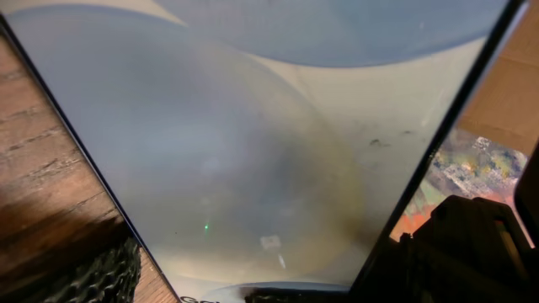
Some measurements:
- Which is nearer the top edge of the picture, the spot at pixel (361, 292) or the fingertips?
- the fingertips
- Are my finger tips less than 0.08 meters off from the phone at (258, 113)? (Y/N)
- Y
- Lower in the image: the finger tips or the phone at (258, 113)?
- the finger tips
